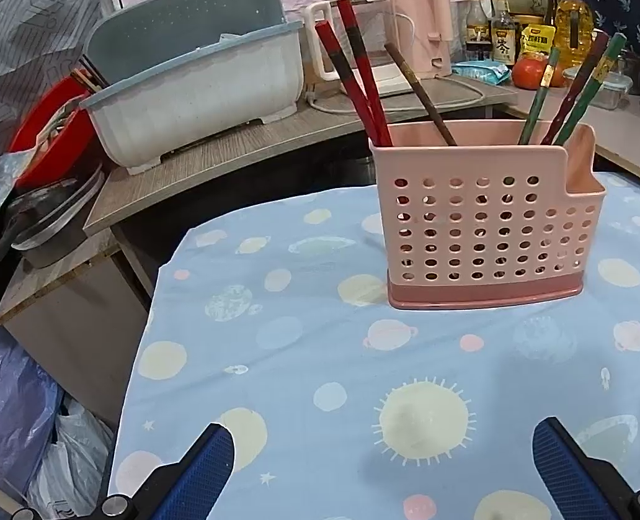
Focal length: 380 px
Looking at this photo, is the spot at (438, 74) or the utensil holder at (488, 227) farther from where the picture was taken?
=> The spot at (438, 74)
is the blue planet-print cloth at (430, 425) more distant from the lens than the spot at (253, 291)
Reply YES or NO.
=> NO
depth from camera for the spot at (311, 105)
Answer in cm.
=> 71.0 cm
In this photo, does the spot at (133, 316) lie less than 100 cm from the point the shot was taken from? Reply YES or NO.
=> YES
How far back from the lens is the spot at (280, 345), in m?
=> 0.323 m
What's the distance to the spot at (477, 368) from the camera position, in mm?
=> 260 mm
